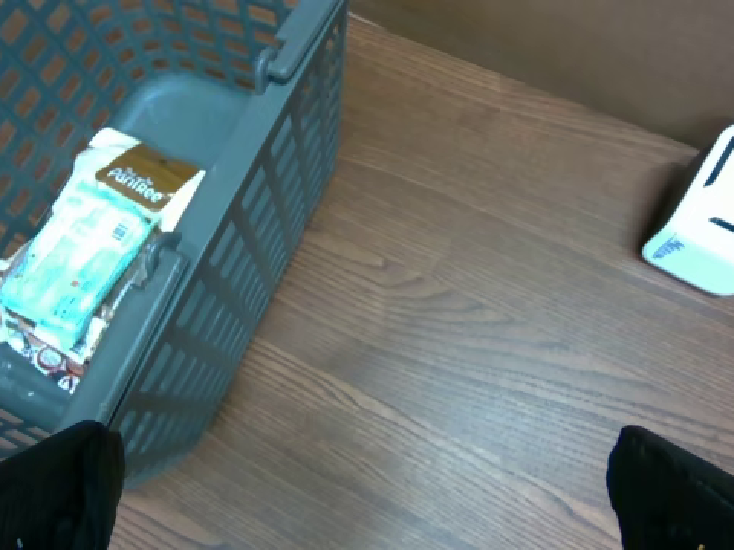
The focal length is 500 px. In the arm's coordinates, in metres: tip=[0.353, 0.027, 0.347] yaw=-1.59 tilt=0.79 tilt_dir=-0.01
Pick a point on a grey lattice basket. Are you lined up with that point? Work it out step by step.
Grey lattice basket: at (2, 77)
Going straight down, the gripper lands at: (354, 448)
Gap right in the picture ≈ -0.276 m
Gap up in the picture ≈ 0.269 m
Picture right, in the arm's axes = (cos(yaw), sin(yaw)) = (cos(-1.59), sin(-1.59)) = (-0.019, -1.000)
Picture up, in the arm's axes = (-sin(yaw), cos(yaw)) = (1.000, -0.019)
Move = gap right × picture right + gap up × picture up = -0.276 × (-0.019, -1.000) + 0.269 × (1.000, -0.019) = (0.274, 0.271) m
New position = tip + move = (0.353, 0.027) + (0.274, 0.271) = (0.627, 0.298) m
Length of the move = √(0.274² + 0.271²) = 0.385 m
Lined up (within 0.02 m)? 0.385 ≥ 0.02, so no
